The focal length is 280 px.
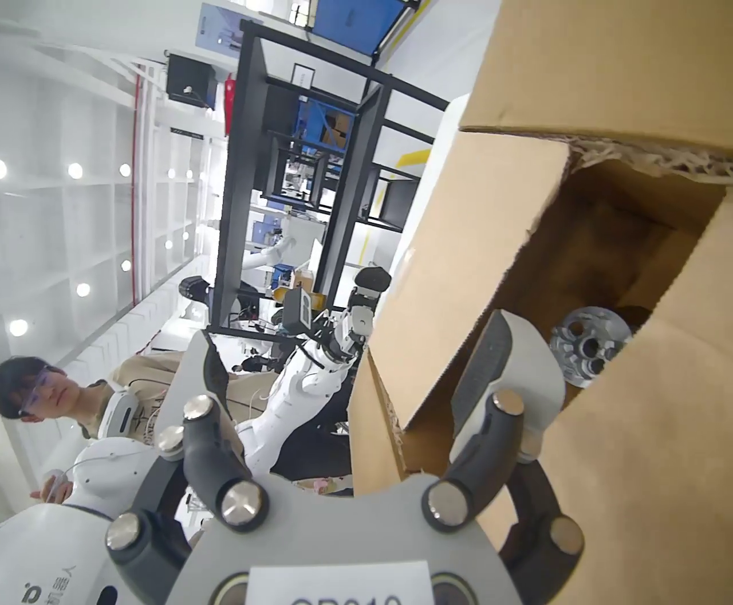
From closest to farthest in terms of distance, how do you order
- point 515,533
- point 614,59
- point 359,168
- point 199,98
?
point 515,533 < point 614,59 < point 359,168 < point 199,98

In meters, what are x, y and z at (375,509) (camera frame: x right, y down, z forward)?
(0.004, 0.042, 0.059)

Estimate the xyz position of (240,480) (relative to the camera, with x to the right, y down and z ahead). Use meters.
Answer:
(-0.027, 0.040, 0.065)

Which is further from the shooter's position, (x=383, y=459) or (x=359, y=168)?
(x=359, y=168)

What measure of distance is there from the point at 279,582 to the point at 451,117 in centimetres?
70.1

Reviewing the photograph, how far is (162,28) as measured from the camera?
2.64 m

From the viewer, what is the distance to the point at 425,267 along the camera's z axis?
0.24 meters

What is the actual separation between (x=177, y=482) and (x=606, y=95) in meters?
0.21

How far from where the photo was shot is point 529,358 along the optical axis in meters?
0.08

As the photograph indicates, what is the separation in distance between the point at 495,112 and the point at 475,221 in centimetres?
7.6

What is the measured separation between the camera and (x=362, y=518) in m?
0.06

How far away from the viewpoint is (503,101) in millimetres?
168

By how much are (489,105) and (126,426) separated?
3.877 ft

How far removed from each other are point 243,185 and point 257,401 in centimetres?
69.8

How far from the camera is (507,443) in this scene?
2.60 inches

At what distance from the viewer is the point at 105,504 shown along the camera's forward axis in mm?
439

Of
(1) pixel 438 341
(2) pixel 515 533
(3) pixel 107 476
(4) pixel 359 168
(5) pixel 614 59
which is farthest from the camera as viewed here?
(4) pixel 359 168

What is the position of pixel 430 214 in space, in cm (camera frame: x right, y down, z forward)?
(6.6, -8.3, 24.3)

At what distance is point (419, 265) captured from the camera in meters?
0.25

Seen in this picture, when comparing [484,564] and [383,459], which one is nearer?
[484,564]

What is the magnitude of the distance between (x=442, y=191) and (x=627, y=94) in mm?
140

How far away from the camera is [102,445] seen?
19.43 inches

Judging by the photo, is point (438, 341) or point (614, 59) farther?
point (438, 341)
